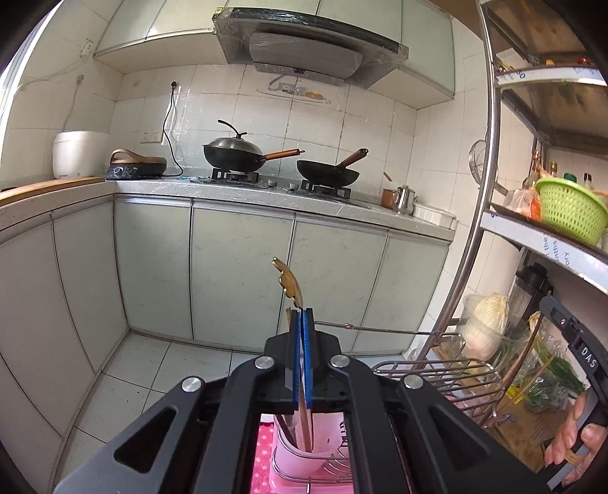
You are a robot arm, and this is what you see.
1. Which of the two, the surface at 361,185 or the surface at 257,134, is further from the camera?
The surface at 361,185
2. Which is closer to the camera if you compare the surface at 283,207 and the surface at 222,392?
The surface at 222,392
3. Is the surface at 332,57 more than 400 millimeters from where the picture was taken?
Yes
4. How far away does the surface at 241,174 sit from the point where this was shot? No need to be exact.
~1067 millimeters
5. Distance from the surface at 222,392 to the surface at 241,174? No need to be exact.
~1129 millimeters
